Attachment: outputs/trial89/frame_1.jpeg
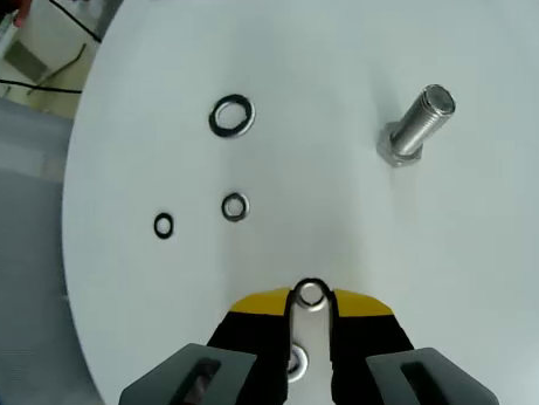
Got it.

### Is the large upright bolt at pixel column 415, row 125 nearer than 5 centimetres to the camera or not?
no

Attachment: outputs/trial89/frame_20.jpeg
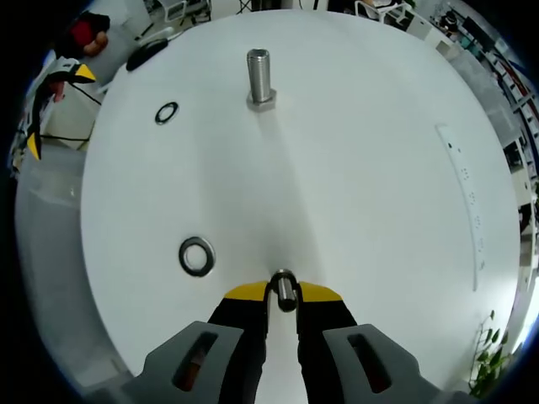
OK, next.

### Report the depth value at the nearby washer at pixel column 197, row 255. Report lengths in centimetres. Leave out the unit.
14.1

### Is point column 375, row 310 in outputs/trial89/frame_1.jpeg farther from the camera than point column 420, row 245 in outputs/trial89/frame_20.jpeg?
no

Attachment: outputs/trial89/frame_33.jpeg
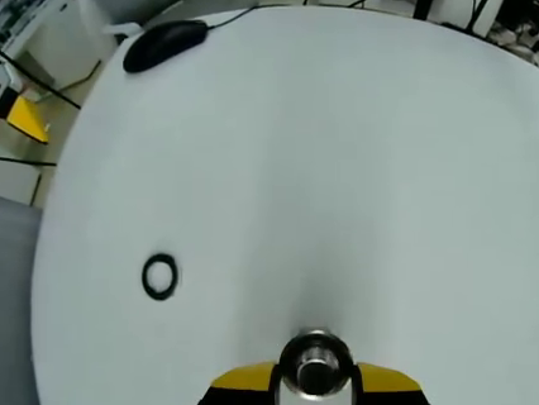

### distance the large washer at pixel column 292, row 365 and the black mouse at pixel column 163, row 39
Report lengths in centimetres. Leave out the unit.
33.0

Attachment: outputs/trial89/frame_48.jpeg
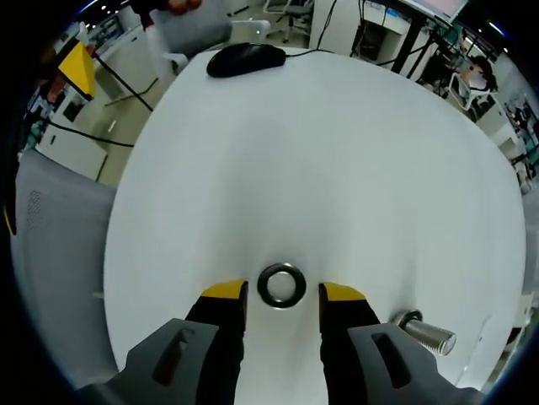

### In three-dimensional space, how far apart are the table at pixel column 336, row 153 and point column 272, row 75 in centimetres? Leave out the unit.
13.6

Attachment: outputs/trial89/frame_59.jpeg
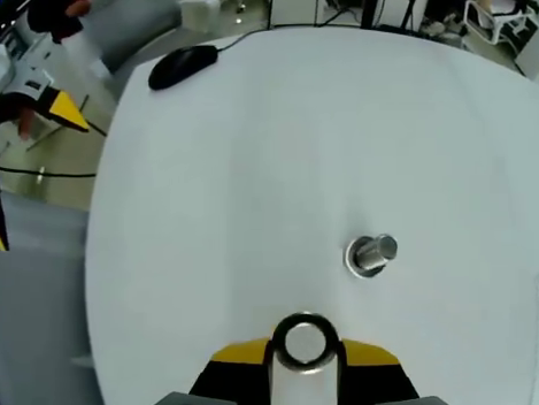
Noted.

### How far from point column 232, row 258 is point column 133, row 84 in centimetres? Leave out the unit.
34.4

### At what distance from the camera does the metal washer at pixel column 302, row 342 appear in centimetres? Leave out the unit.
17.9

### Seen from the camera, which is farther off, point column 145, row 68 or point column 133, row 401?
point column 145, row 68

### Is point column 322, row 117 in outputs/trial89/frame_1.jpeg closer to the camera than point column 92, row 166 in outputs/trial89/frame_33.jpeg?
yes

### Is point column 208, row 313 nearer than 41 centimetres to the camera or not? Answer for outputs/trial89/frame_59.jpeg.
yes

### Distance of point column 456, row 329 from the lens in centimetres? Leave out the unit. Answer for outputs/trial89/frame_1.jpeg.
12.5

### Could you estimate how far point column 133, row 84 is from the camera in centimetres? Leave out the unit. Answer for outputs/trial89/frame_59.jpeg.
33.3

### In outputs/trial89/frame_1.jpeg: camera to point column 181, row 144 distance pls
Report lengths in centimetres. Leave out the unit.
17.3

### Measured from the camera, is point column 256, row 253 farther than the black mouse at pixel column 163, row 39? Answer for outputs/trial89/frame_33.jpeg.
no

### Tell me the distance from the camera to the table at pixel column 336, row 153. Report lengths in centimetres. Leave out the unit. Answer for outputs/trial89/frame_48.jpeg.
15.1

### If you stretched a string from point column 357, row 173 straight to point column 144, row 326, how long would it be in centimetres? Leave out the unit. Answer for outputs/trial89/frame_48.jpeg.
25.0

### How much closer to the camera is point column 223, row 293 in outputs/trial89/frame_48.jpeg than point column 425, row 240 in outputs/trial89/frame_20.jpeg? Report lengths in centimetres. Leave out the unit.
6.3

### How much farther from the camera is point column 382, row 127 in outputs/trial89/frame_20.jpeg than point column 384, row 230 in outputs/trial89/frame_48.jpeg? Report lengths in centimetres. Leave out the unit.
3.6

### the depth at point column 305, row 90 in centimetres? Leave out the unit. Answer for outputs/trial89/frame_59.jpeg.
27.4

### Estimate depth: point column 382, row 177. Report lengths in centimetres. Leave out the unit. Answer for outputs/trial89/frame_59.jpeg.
22.4

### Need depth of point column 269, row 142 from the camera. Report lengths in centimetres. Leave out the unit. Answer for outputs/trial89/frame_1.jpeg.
16.3

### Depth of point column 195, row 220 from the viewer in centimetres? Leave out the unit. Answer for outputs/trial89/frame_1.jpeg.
16.3

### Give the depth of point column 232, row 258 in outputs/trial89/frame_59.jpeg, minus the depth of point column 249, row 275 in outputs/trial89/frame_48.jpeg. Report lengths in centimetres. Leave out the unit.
8.8

